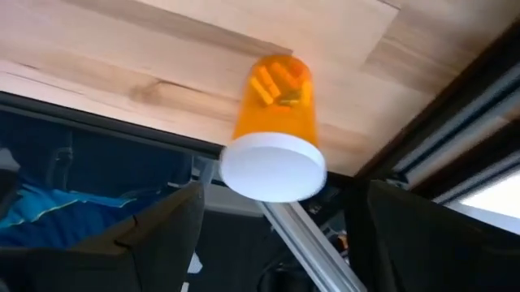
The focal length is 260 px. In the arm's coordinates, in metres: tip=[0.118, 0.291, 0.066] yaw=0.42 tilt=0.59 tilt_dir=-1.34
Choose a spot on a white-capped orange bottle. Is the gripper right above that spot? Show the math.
White-capped orange bottle: at (273, 169)
Spot straight below the gripper: (292, 169)
Offset right in the picture ≈ -0.008 m
Offset up in the picture ≈ -0.001 m
Picture right, in the arm's axes = (cos(yaw), sin(yaw)) = (cos(0.42), sin(0.42)) = (0.913, 0.408)
Picture up, in the arm's axes = (-sin(yaw), cos(yaw)) = (-0.408, 0.913)
Move = offset right · picture right + offset up · picture up = -0.008 · (0.913, 0.408) + (-0.001) · (-0.408, 0.913) = (-0.007, -0.004) m
Target = tip + move = (0.118, 0.291) + (-0.007, -0.004) = (0.111, 0.287) m
Length of the move = √((-0.007)² + (-0.004)²) = 0.008 m
Lined up (within 0.02 m)? 0.008 < 0.02, so yes
